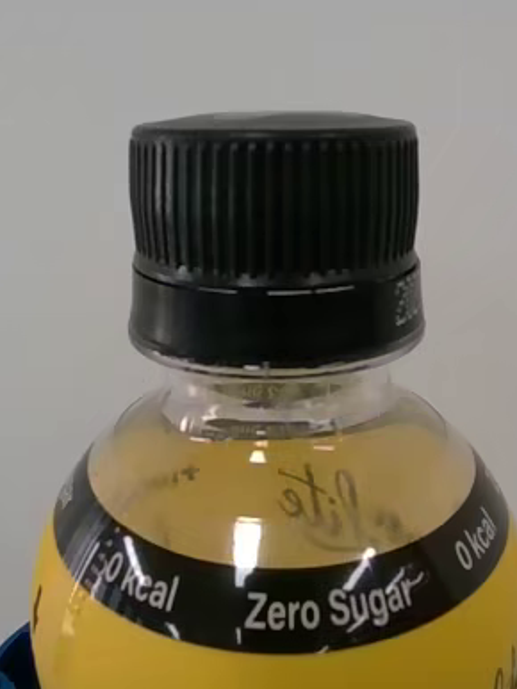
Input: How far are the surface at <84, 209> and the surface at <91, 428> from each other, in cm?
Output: about 7.0 cm
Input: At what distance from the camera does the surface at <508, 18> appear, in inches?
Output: about 7.1 in
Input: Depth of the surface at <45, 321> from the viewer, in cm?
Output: about 21.9 cm
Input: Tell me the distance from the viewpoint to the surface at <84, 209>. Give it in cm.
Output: about 20.9 cm
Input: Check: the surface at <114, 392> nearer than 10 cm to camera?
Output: no
